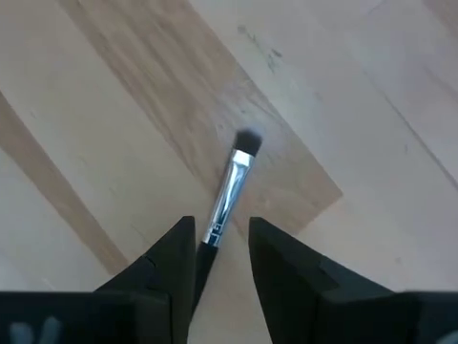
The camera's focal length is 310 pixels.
Query: depth from camera for the slim makeup brush near (232, 186)
Reply in plain English.
Result: Maybe 12.9 cm.
Query: distance gripper fingertips→the ferrule near (212, 232)? Reply in plain English.
Result: Looks like 2.0 cm.
Query: Aligning with the slim makeup brush near (232, 186). Lateral correction? Vertical correction? Reply in plain English.
Result: Roughly 0.6 cm right and 0.5 cm up.
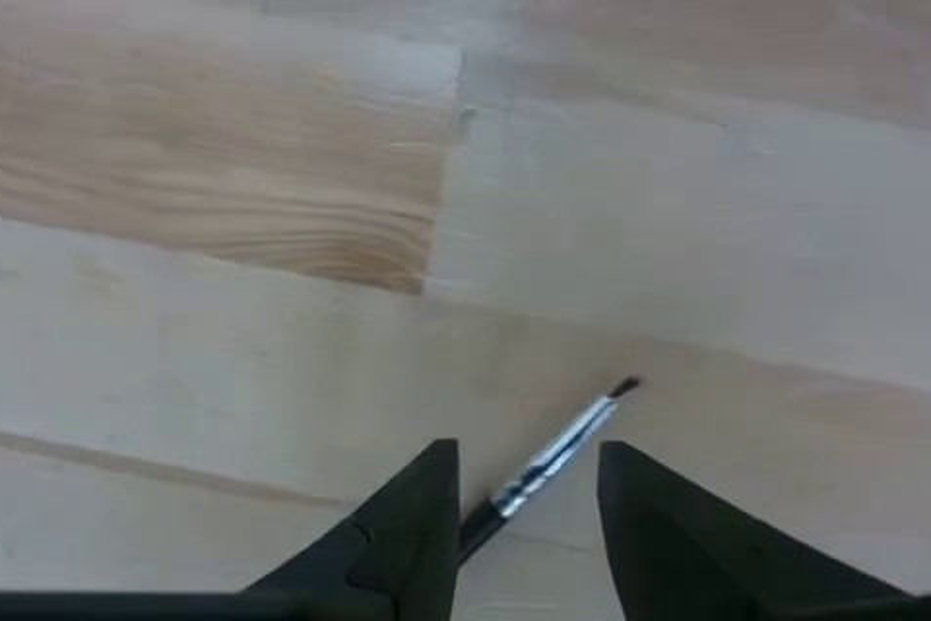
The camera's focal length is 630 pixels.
Query: depth from camera for the brush near (549, 466)
Reply in plain English.
Result: Maybe 12.2 cm.
Query: Aligning with the brush near (549, 466). Lateral correction? Vertical correction? Reply in plain English.
Result: Roughly 0.5 cm right and 0.8 cm down.
